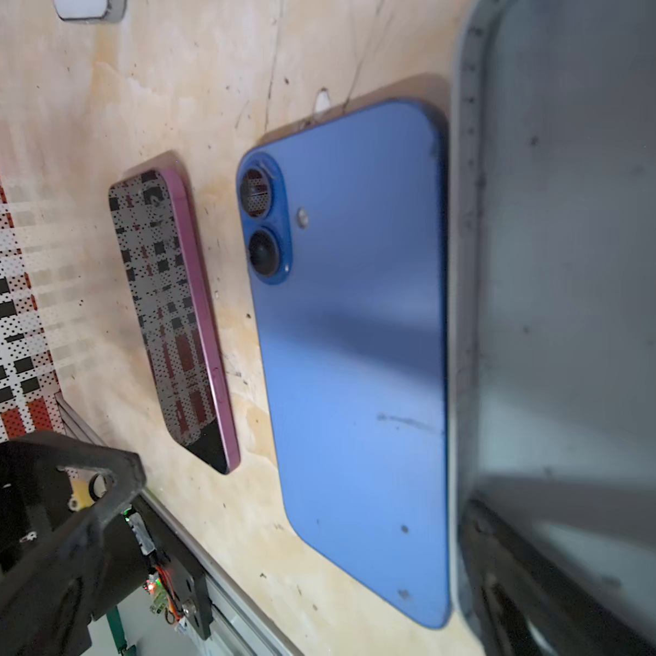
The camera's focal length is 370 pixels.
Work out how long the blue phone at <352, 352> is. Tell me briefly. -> 14.5 cm end to end.
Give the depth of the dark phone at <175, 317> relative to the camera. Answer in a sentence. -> It's 18.4 cm away.
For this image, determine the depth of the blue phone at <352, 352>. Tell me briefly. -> 11.1 cm or so.
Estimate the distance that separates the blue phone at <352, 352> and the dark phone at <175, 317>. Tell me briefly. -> Approximately 10.4 cm.
